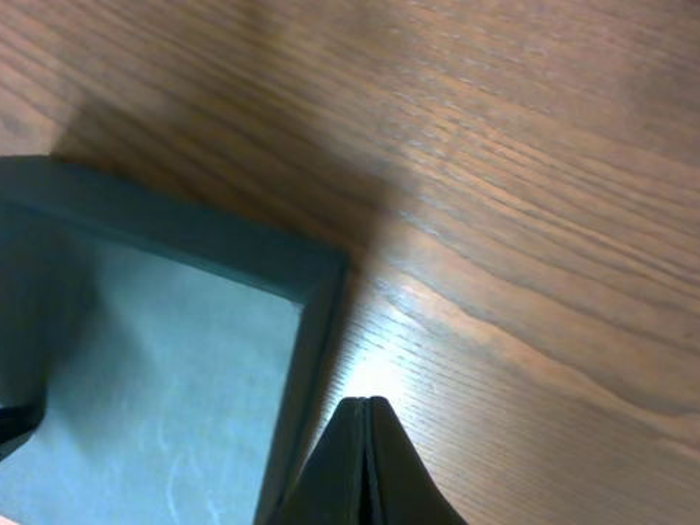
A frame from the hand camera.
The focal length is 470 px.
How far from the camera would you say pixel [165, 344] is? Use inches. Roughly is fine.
8
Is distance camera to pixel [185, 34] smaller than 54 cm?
Yes.
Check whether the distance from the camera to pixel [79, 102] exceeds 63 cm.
No.
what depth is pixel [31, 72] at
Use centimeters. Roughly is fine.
29
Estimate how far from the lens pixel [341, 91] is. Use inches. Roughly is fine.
10
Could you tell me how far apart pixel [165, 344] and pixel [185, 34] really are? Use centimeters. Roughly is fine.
17
